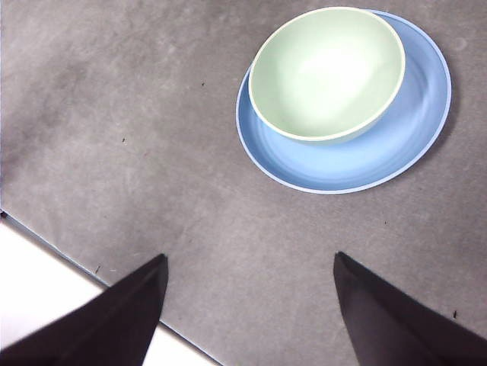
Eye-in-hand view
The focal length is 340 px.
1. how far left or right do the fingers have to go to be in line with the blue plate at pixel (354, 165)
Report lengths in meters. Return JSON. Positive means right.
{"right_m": 0.099}
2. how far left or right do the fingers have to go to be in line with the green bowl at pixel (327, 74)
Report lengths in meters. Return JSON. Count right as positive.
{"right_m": 0.084}
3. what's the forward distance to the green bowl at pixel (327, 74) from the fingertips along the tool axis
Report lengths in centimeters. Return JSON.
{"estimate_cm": 28.5}
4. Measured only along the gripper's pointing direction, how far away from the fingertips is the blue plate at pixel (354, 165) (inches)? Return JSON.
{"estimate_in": 8.1}
